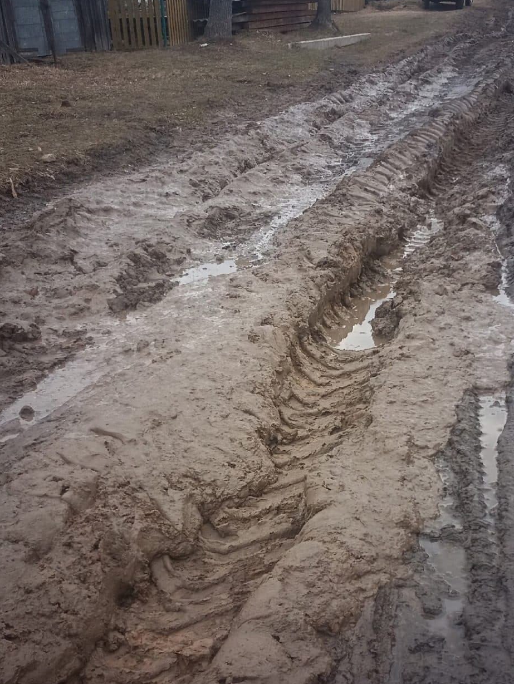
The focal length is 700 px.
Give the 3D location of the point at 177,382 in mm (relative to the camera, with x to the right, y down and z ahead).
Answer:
(-508, 264, 4529)

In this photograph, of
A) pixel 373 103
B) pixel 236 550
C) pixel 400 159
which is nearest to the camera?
pixel 236 550

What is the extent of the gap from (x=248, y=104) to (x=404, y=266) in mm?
6344

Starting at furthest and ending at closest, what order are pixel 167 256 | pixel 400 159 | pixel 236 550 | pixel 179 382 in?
1. pixel 400 159
2. pixel 167 256
3. pixel 179 382
4. pixel 236 550

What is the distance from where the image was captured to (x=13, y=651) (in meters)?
2.76

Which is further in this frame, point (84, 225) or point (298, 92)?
point (298, 92)

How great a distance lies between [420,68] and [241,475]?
14629 millimetres

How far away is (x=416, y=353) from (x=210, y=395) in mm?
1573

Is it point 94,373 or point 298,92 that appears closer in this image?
point 94,373

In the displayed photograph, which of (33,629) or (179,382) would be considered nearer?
(33,629)

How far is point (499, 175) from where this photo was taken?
8.94 m

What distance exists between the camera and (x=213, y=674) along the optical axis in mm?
2690

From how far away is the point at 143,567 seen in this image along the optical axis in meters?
3.34

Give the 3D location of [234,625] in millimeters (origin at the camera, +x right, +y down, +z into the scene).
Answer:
(-99, 1229, 2946)

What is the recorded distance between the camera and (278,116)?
1109cm

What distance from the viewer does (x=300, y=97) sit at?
1268 centimetres

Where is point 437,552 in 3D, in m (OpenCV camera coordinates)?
(0.88, 1.03, 3.27)

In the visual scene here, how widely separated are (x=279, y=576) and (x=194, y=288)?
3371mm

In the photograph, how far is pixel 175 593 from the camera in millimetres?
3247

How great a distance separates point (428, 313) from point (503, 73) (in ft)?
38.5

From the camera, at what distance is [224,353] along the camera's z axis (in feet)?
16.0

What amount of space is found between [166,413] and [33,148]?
234 inches

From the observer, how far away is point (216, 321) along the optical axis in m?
5.35
